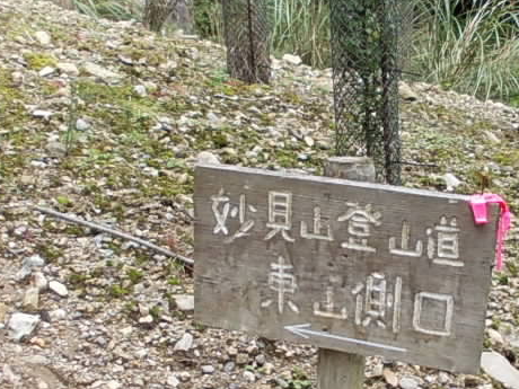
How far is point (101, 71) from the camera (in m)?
5.05
